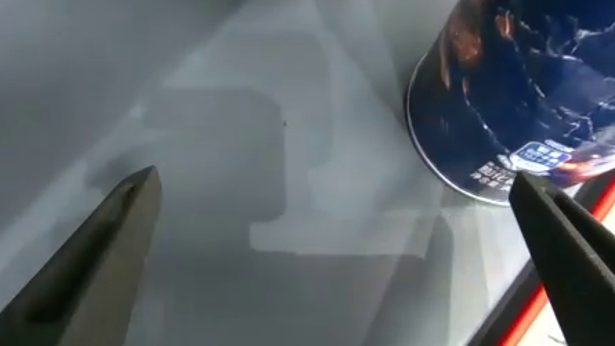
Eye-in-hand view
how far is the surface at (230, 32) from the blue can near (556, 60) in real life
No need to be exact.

5 in

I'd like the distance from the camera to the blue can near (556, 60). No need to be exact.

4 in

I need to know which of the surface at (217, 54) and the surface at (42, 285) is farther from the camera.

The surface at (217, 54)

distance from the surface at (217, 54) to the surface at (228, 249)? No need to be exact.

3 in

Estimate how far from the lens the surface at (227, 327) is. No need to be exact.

6 in

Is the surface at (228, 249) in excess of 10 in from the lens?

Nope

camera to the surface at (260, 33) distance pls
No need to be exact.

7 in

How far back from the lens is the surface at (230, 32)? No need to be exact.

7 in

